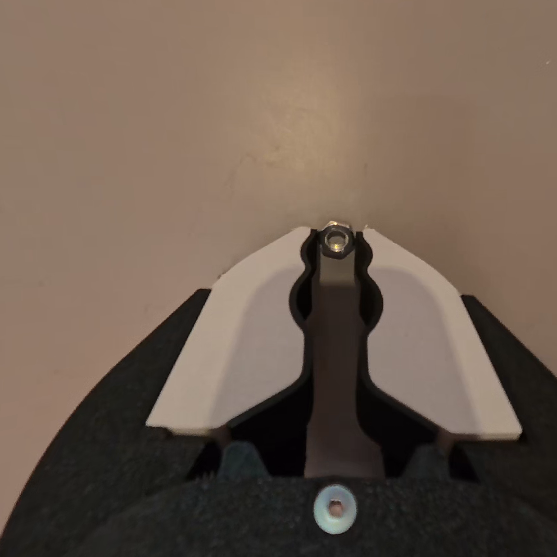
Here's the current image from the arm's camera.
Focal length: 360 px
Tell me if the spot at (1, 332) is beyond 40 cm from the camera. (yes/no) No
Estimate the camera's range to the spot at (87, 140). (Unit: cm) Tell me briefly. About 15.3 cm from the camera.
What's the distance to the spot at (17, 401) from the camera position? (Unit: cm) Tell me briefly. Close to 17.2 cm.
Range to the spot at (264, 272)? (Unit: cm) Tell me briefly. Roughly 10.3 cm.
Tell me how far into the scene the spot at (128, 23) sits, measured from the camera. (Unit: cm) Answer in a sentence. Its depth is about 14.5 cm.
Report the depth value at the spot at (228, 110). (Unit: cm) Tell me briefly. Somewhere near 14.5 cm.
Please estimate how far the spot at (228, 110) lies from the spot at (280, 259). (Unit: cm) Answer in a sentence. They're about 7.4 cm apart.
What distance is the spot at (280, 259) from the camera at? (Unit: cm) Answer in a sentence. It's about 10.7 cm away.
